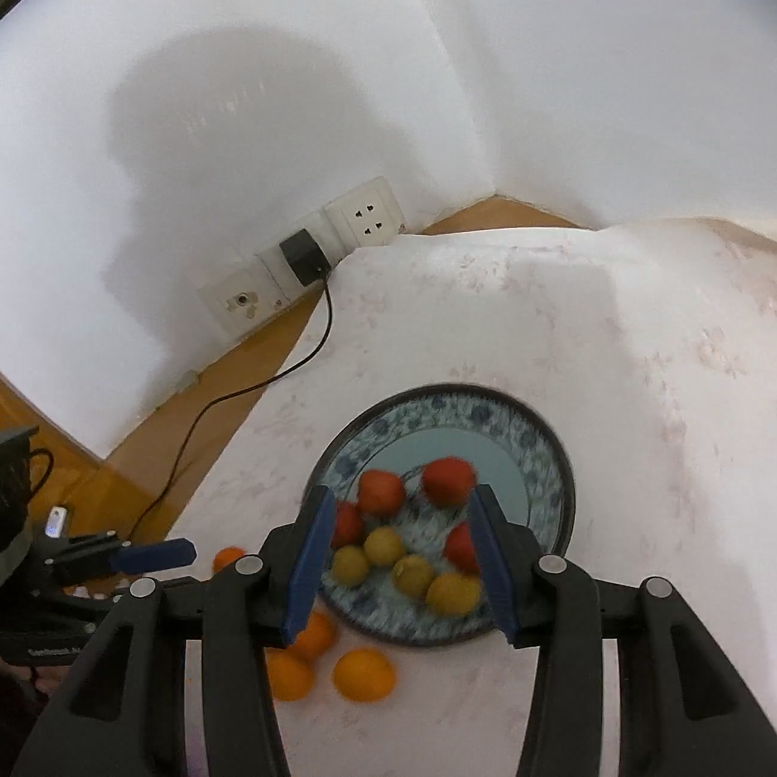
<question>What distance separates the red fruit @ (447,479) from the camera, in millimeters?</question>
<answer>205</answer>
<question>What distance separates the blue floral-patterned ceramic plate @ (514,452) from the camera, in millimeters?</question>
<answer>226</answer>
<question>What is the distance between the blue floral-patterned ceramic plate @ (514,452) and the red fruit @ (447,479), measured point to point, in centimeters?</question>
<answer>5.1</answer>
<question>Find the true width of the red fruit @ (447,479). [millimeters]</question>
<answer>31</answer>
